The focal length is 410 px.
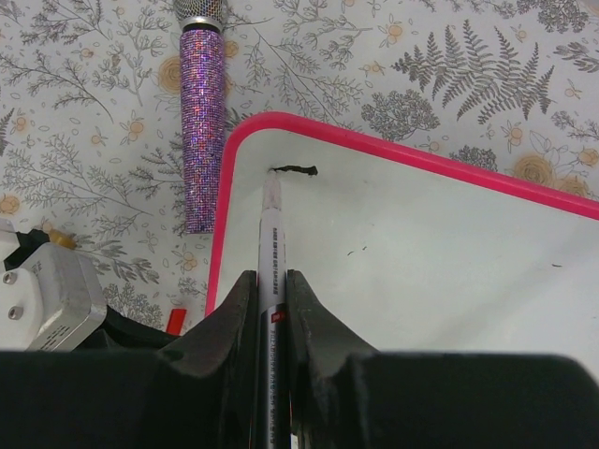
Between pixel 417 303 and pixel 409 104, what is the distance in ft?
0.801

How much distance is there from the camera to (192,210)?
35.2 centimetres

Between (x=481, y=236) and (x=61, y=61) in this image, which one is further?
(x=61, y=61)

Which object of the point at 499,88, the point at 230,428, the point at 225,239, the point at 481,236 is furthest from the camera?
the point at 499,88

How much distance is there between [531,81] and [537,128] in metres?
0.047

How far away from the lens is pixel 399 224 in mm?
192

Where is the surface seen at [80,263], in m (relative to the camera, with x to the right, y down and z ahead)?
(-0.103, 0.018, 0.183)

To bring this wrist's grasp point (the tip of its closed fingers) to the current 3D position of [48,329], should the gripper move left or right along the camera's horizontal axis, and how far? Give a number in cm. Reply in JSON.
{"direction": "left", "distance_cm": 9.3}

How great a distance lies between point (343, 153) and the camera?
0.571 feet

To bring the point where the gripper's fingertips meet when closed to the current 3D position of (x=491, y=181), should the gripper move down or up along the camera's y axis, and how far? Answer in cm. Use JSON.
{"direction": "up", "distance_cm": 3.8}

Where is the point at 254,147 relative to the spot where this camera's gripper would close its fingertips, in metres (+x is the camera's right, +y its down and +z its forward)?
(-0.010, -0.054, 0.030)

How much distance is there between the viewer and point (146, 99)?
0.391m

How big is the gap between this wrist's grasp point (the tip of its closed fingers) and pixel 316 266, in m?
0.071

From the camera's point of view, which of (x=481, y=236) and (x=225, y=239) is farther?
(x=225, y=239)

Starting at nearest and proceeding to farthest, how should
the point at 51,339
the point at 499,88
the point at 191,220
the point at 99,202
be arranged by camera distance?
the point at 51,339 → the point at 191,220 → the point at 99,202 → the point at 499,88

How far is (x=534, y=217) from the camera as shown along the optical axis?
0.583 feet

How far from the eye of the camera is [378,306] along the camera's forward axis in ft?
0.755

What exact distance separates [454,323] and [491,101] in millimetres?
269

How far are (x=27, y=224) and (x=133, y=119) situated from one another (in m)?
0.146

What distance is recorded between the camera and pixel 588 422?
0.031 metres

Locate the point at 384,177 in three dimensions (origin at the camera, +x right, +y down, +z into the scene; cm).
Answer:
(3.6, -2.0, 17.8)

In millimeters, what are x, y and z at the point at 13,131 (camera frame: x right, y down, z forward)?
(-285, -93, 383)

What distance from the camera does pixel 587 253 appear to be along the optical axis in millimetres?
186

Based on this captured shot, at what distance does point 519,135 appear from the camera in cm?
40.6

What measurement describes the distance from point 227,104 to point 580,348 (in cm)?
33.5

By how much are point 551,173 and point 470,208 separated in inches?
11.20

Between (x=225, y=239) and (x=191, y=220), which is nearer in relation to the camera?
(x=225, y=239)
